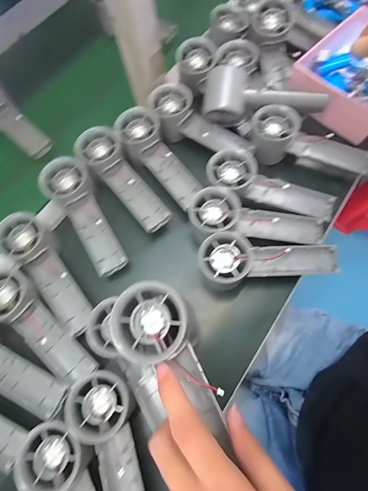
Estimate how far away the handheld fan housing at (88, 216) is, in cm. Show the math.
Endpoints: (51, 161), (124, 267)
Physical size ≈ 16.2 cm
Apparent size = √((124 − 51)² + (267 − 161)²) = 129 px
Focal length ≈ 280 px
Depth = focal length × physical size / apparent size = 280 × 16.2 / 129 = 35.2 cm
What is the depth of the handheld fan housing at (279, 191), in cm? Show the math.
Endpoints: (209, 159), (331, 213)
Physical size ≈ 16.8 cm
Apparent size = √((331 − 209)² + (213 − 159)²) = 133 px
Depth = focal length × physical size / apparent size = 280 × 16.8 / 133 = 35.4 cm
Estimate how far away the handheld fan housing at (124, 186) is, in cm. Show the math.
Endpoints: (84, 131), (167, 222)
Physical size ≈ 15.7 cm
Apparent size = √((167 − 84)² + (222 − 131)²) = 123 px
Depth = focal length × physical size / apparent size = 280 × 15.7 / 123 = 35.7 cm
